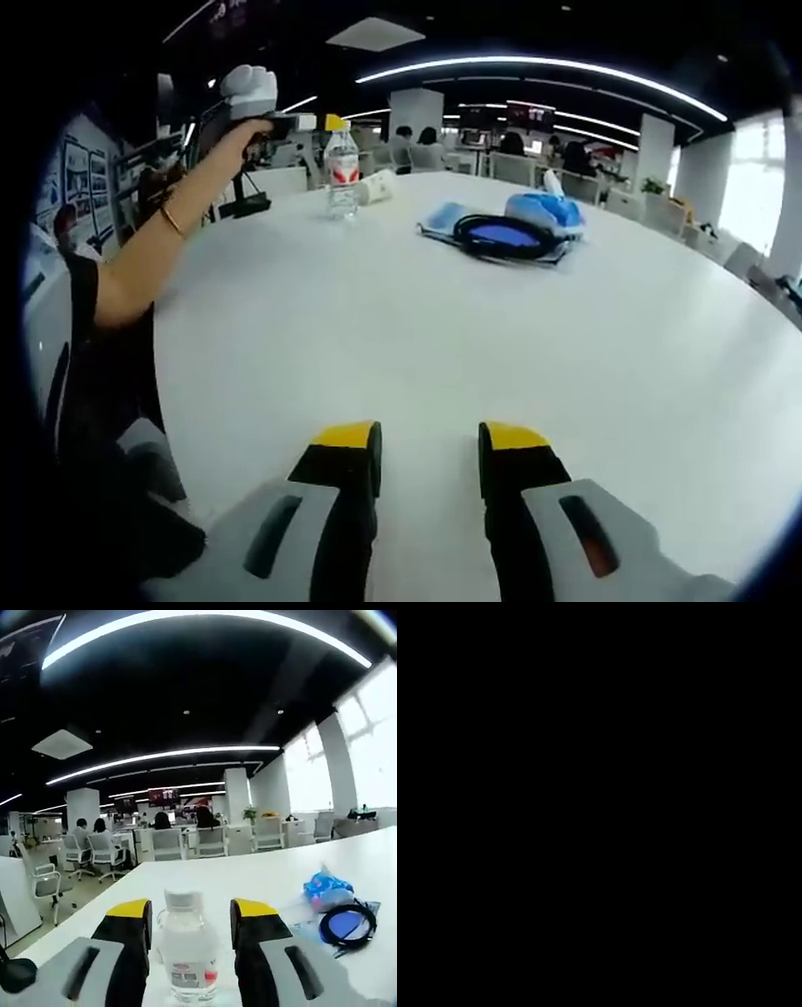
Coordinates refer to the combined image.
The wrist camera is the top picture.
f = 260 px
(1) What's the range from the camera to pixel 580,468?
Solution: 107 millimetres
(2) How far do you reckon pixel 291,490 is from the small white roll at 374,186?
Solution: 553 millimetres
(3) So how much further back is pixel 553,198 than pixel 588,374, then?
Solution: 208 millimetres
